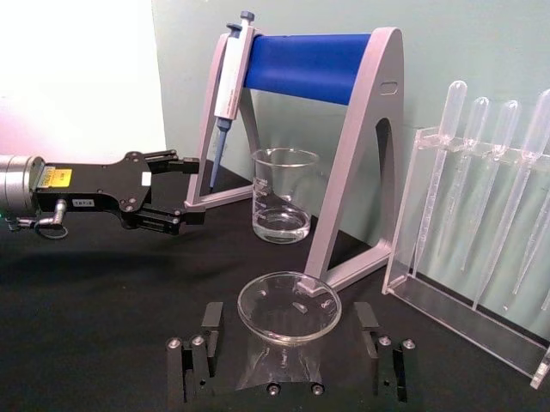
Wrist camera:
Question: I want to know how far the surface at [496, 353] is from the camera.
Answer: By my estimate, the surface at [496, 353] is 30.6 centimetres from the camera.

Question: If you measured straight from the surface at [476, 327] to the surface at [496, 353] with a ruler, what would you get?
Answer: The estimated distance from the surface at [496, 353] to the surface at [476, 327] is 3.1 centimetres.

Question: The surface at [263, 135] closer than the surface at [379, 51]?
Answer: no

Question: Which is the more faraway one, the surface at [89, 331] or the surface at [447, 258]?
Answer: As for the surface at [89, 331] and the surface at [447, 258], the farther away is the surface at [447, 258].

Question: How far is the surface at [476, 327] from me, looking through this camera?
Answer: The picture puts the surface at [476, 327] at a depth of 33.4 centimetres.

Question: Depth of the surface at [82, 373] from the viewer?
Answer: The z-distance from the camera to the surface at [82, 373] is 27.3 centimetres.

